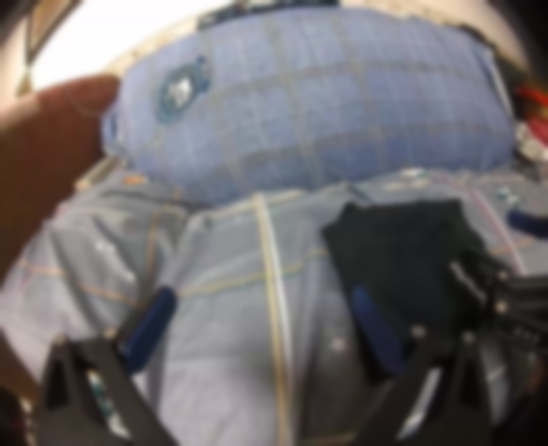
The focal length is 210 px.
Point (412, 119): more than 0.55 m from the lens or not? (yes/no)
No
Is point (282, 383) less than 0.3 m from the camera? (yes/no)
Yes
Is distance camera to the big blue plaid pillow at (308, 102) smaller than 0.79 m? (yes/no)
Yes
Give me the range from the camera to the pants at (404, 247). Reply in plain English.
Measured from the camera, the pants at (404, 247) is 0.173 m away.
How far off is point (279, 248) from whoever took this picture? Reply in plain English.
Point (279, 248) sits 0.290 m from the camera.
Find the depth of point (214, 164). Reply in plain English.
Point (214, 164) sits 0.427 m from the camera.
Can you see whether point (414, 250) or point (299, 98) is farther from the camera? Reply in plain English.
Of the pair point (414, 250) and point (299, 98), the one farther out is point (299, 98).
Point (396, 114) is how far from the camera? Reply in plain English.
The camera is separated from point (396, 114) by 0.343 m.
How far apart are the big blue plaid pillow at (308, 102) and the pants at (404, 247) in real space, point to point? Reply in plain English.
The Euclidean distance from the big blue plaid pillow at (308, 102) to the pants at (404, 247) measures 0.333 m.
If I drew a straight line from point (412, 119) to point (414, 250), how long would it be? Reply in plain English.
Straight-line distance, point (412, 119) to point (414, 250): 0.361 m.
